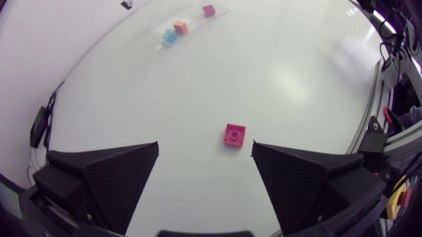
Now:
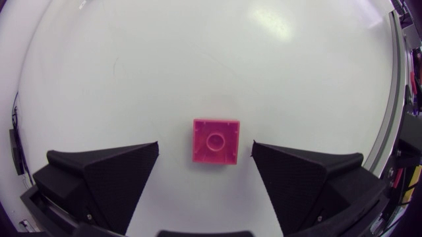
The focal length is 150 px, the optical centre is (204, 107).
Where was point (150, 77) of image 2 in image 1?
[206, 104]
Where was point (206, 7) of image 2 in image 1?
[238, 75]
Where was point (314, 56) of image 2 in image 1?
[290, 103]
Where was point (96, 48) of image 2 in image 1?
[173, 80]
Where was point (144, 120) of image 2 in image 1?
[199, 124]
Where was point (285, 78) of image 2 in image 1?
[271, 113]
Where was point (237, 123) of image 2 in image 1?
[244, 128]
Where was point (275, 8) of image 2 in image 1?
[272, 78]
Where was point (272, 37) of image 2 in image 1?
[268, 94]
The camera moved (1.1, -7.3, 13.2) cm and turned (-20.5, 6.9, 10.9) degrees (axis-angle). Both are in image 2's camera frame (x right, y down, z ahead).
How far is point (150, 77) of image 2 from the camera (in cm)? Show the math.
In image 1: (206, 104)
Lens distortion: too large to triangulate
Depth ~ 13.1 cm
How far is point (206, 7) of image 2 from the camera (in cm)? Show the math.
In image 1: (238, 75)
Lens distortion: too large to triangulate
Depth ~ 12.4 cm
